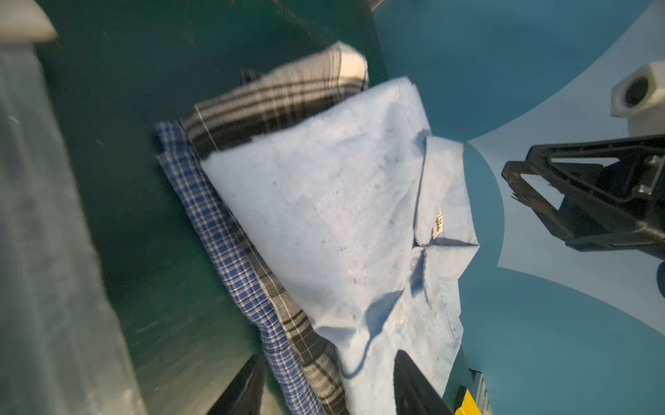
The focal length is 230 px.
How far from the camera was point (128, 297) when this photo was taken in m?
0.11

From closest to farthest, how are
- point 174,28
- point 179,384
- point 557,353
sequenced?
1. point 179,384
2. point 174,28
3. point 557,353

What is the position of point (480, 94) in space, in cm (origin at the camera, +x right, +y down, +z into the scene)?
(20.8, -15.1, 31.9)

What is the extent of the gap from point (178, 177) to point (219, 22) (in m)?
0.12

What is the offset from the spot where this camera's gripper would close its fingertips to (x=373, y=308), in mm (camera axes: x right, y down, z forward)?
(28, 9, 55)

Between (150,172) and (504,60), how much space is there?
0.39 m

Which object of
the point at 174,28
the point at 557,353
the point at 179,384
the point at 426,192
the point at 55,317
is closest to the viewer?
the point at 55,317

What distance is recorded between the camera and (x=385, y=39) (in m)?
0.34

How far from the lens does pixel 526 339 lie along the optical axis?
0.42 meters

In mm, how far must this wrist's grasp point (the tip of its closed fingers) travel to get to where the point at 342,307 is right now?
41

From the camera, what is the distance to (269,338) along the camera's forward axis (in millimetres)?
134

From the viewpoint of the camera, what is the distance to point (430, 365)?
0.745 ft

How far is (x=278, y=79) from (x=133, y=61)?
0.258ft

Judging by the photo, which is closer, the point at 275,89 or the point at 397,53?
the point at 275,89

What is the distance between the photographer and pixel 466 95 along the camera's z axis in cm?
32.7

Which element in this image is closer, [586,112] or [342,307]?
[342,307]

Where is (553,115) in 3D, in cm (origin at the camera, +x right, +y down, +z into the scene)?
(28.6, -11.4, 29.5)

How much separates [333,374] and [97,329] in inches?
4.86

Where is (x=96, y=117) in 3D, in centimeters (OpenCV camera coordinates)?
(-11.4, -4.3, 11.4)

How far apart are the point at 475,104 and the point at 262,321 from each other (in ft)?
1.21

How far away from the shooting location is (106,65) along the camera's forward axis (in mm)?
119

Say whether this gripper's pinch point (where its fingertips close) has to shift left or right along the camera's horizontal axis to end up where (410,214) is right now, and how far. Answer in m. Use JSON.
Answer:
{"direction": "right", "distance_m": 0.064}

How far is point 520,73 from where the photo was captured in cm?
29.2

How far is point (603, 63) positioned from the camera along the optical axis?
0.26 meters

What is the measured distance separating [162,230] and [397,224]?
0.15m

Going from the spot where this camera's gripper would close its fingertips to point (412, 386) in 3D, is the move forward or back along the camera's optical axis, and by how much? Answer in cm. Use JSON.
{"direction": "back", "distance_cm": 2.4}
